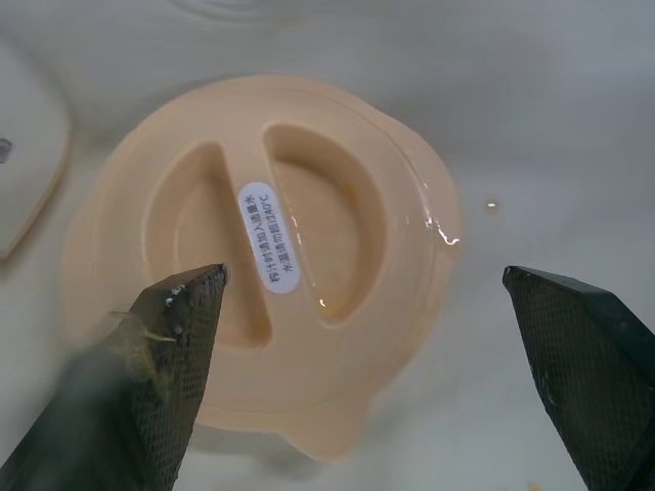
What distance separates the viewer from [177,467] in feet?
0.23

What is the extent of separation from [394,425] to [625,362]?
3.52 inches

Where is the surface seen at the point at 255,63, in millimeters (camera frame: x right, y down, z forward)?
(-31, -82, 177)

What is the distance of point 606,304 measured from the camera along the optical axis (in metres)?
0.07

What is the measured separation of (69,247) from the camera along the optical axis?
0.446 feet

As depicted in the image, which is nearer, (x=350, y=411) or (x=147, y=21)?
(x=350, y=411)

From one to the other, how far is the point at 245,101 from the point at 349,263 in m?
0.07

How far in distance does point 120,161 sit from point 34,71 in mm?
73

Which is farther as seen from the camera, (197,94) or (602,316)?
(197,94)

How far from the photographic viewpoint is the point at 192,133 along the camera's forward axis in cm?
14.2

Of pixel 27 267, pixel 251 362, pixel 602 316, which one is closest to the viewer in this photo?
pixel 602 316

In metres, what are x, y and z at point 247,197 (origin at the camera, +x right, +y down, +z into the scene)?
(-0.026, -0.017, 0.133)

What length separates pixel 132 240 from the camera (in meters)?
0.13

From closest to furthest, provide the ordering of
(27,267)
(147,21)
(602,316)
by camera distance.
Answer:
(602,316), (27,267), (147,21)

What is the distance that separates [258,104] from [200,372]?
0.336 ft

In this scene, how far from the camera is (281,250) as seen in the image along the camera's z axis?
129mm

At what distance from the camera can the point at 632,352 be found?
0.197 feet

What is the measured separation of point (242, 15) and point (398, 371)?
16.9cm

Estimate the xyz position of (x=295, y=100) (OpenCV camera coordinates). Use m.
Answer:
(-0.012, -0.055, 0.150)

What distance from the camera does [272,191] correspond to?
134mm

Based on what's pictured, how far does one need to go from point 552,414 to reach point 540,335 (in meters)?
0.02

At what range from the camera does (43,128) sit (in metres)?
0.15

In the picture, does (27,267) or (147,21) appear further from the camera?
(147,21)
